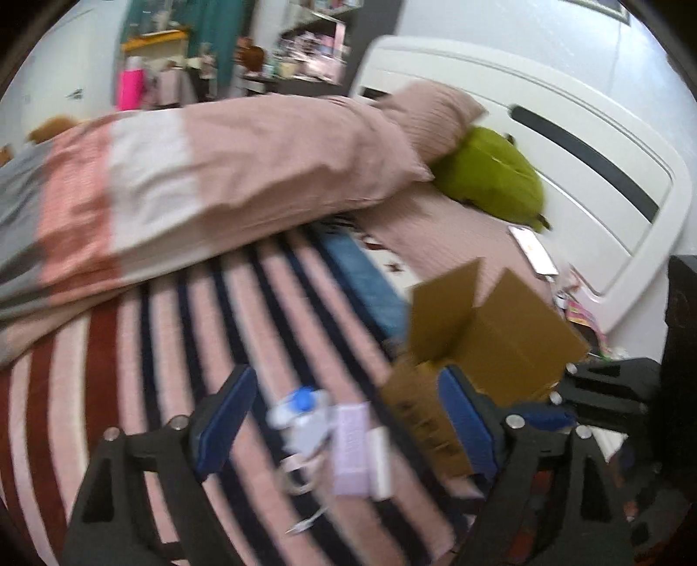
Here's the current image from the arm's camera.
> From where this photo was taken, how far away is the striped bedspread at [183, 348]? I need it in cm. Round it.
around 31 cm
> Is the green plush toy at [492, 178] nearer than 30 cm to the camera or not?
no
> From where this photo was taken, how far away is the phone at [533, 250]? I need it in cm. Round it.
around 47 cm
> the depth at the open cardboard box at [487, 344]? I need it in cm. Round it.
around 32 cm
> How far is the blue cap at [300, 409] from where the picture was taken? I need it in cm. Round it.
around 27 cm
